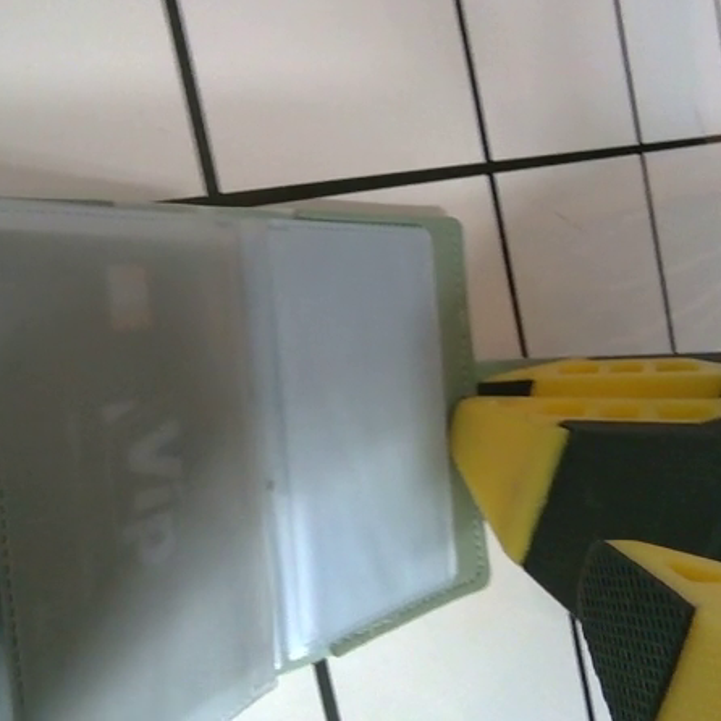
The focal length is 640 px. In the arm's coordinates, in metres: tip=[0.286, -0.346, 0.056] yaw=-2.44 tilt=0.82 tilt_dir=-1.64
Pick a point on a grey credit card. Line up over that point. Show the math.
Grey credit card: at (115, 479)
Where the gripper would land: (182, 530)
Error right in the image ≈ -0.014 m
Error up in the image ≈ 0.010 m
Image right, in the arm's axes = (cos(yaw), sin(yaw)) = (cos(-2.44), sin(-2.44)) = (-0.764, -0.645)
Image up, in the arm's axes = (-sin(yaw), cos(yaw)) = (0.645, -0.764)
Move = error right × image right + error up × image up = -0.014 × (-0.764, -0.645) + 0.010 × (0.645, -0.764) = (0.017, 0.001) m
Goal = tip + move = (0.286, -0.346) + (0.017, 0.001) = (0.303, -0.345) m
Distance to move = √(0.017² + 0.001²) = 0.017 m
Lined up to begin with (within 0.02 m)? 0.017 < 0.02, so yes
